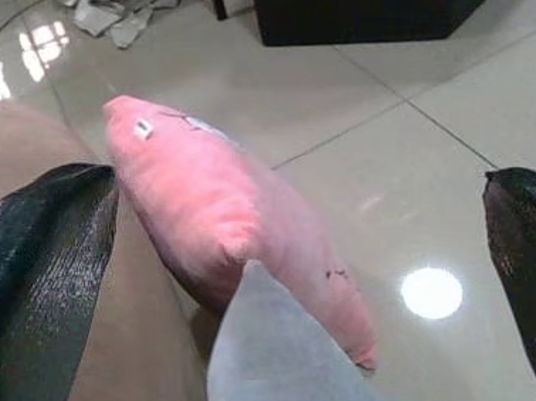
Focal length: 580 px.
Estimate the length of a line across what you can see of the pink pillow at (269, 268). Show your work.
Physical size ≈ 42.8 cm
Opposite edges: (105, 105), (368, 367)
Size in the image = √((368 - 105)² + (367 - 105)²) = 371 px
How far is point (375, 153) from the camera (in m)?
0.93
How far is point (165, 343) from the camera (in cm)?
38.1
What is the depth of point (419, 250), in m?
0.79
